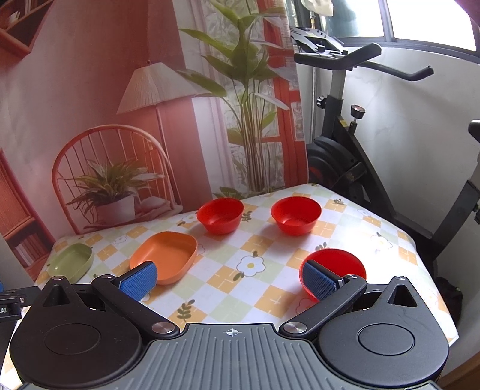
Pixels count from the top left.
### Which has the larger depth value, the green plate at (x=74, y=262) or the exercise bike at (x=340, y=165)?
The exercise bike

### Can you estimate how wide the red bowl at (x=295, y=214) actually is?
11.6 cm

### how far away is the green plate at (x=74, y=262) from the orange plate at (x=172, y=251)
32.7 cm

